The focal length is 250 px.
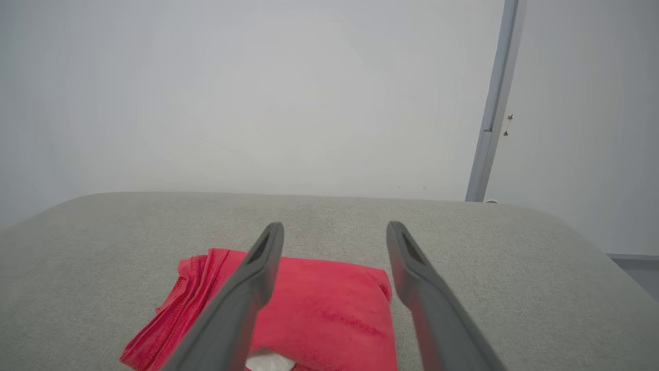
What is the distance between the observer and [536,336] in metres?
0.218

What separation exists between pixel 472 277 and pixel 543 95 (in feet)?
1.579

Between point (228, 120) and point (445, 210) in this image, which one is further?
point (228, 120)

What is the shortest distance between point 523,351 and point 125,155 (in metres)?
0.865

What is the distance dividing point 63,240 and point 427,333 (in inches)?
22.32

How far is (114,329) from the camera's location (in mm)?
248

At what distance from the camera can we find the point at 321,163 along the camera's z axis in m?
0.638

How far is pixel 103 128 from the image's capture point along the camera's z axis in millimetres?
629

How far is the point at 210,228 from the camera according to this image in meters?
0.392

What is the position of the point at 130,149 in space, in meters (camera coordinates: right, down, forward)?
(-0.517, -0.098, 0.651)

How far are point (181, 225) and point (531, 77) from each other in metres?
0.726

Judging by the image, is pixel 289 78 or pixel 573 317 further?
pixel 289 78

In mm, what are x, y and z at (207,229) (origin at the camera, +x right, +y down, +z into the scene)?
(-186, 66, 390)

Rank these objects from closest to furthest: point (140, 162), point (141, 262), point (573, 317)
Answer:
point (573, 317)
point (141, 262)
point (140, 162)

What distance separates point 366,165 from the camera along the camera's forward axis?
2.070 ft

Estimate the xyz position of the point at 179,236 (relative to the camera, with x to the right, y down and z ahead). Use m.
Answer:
(-0.221, 0.074, 0.376)

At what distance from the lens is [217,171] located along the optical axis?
2.189ft

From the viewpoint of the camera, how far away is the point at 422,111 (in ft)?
1.849

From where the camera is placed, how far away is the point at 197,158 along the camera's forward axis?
2.144 feet

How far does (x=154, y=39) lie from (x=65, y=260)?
469 mm

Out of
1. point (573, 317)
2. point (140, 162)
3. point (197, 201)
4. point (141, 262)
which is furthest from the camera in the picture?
point (140, 162)

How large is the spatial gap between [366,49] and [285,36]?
0.560 feet

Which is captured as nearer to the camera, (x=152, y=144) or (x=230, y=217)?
(x=230, y=217)
